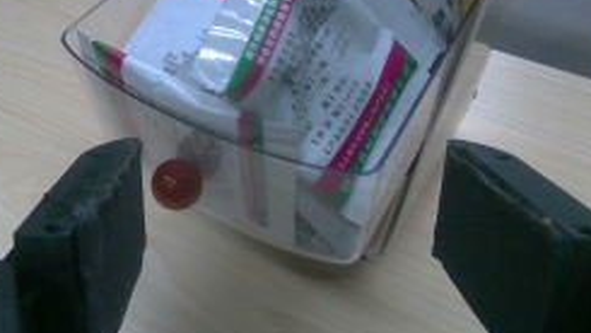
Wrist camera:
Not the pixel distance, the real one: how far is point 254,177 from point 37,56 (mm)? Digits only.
329
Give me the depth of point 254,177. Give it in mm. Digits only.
160
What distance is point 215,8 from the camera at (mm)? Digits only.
203
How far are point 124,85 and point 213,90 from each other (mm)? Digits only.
44
